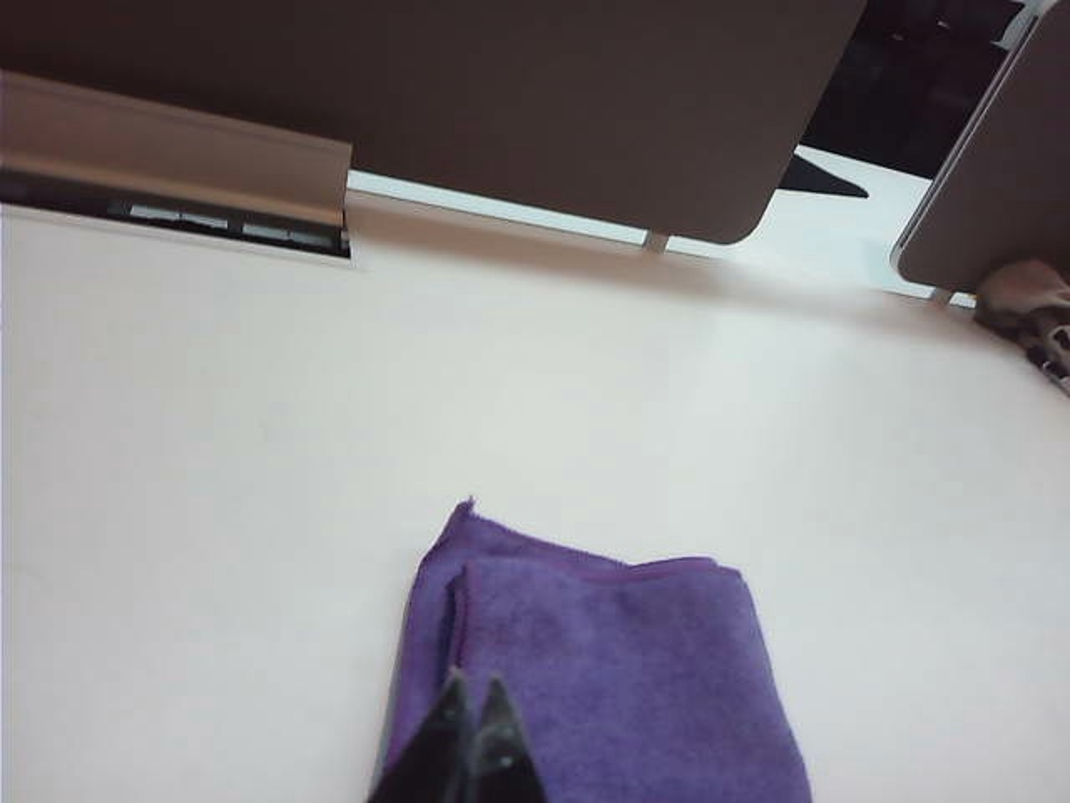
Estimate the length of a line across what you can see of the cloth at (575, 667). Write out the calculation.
Physical size ~ 15.4 cm
Opposite edges: (406, 627), (784, 717)
Size in pixels = sqrt((784 - 406)**2 + (717 - 627)**2) = 389 px
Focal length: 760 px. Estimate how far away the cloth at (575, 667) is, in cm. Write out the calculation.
Distance = focal length * physical size / size in pixels = 760 * 15.4 / 389 = 30.1 cm
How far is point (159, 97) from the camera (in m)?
0.56
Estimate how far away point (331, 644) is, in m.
0.29
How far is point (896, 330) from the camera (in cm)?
80.4
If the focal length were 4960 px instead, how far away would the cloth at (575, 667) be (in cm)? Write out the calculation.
Distance = focal length * physical size / size in pixels = 4960 * 15.4 / 389 = 196.4 cm
